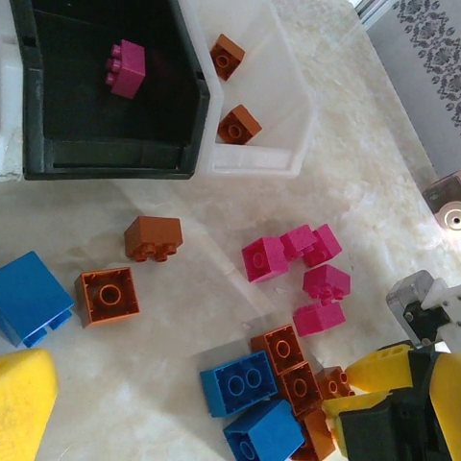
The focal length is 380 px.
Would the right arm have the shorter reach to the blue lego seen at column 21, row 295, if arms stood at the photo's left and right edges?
no
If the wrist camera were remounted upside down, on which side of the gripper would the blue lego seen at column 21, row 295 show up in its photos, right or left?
right
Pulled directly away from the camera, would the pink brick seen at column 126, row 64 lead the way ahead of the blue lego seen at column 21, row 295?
yes
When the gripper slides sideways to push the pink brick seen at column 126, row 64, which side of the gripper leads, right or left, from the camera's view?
left
